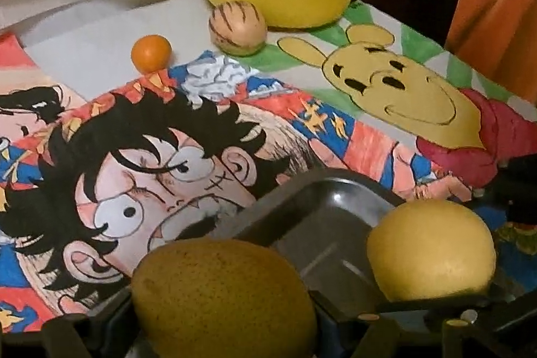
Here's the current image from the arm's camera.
Would a robot that believes the small orange @ x=152, y=53 is further right than the striped round fruit @ x=237, y=29 in this view be mistaken? -> yes
Of the two upright gridlines in a rule-of-thirds overlay, which one, left or right, is more distant from the small orange @ x=152, y=53? -> right
In a depth map coloured red for near and blue for far, would the brownish-green pear be bluer than the small orange @ x=152, y=53? -> no
If a radar at the camera scanned the scene, which of the small orange @ x=152, y=53 or the brownish-green pear would give the shorter echo delay? -> the brownish-green pear
